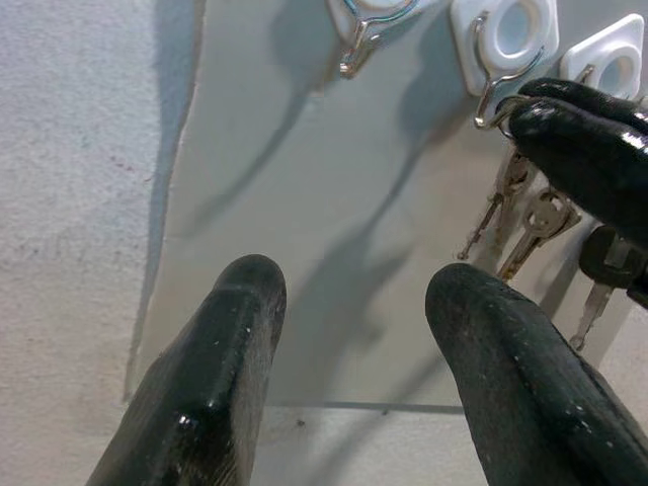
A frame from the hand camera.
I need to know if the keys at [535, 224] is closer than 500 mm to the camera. Yep.
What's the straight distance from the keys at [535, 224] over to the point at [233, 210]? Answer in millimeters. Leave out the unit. 150
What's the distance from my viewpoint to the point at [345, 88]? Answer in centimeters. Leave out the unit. 16.3
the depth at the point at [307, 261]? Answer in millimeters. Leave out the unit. 189
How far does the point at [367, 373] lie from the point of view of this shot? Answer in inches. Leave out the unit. 9.1
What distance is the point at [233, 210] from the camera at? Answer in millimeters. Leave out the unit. 171
